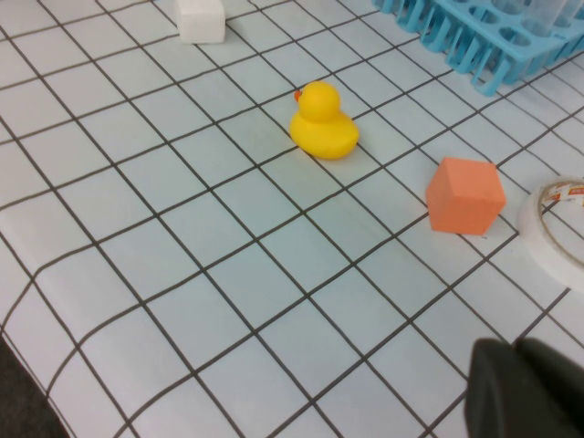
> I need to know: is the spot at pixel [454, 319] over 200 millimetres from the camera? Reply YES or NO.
YES.
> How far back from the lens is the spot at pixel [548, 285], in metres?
About 0.375 metres.
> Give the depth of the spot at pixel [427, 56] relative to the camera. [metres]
About 0.514 metres.
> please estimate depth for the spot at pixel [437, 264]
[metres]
About 0.365 metres.
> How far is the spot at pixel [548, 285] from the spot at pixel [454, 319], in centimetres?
About 8.2 centimetres.
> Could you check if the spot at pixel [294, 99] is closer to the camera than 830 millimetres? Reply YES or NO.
YES.
